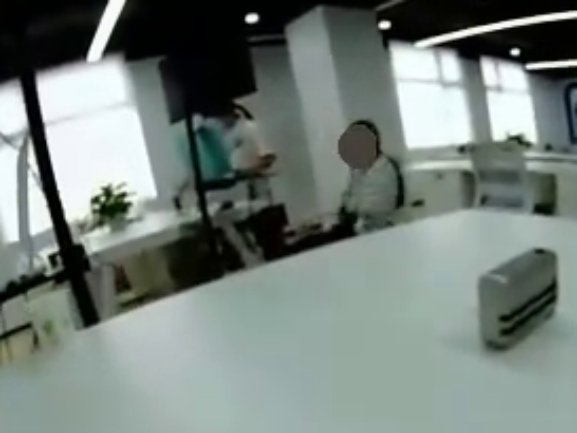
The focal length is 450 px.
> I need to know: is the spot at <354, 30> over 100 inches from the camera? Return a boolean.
true
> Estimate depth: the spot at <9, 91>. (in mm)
approx. 3567 millimeters
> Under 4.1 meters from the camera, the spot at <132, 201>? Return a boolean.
true
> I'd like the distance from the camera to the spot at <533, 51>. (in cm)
approx. 544.3 centimeters
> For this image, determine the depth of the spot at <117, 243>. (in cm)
approx. 204.1 centimeters
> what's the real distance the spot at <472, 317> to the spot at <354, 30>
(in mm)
approx. 3933 millimeters
